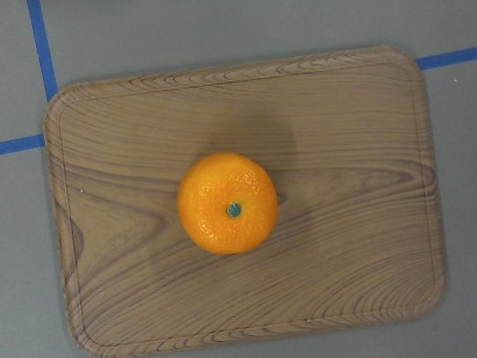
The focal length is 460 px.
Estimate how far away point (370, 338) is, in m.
0.368
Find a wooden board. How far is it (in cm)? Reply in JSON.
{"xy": [354, 114], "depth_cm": 36.1}
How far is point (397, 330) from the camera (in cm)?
36.9
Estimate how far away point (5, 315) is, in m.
0.361
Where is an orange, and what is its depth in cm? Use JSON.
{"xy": [229, 203], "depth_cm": 30.6}
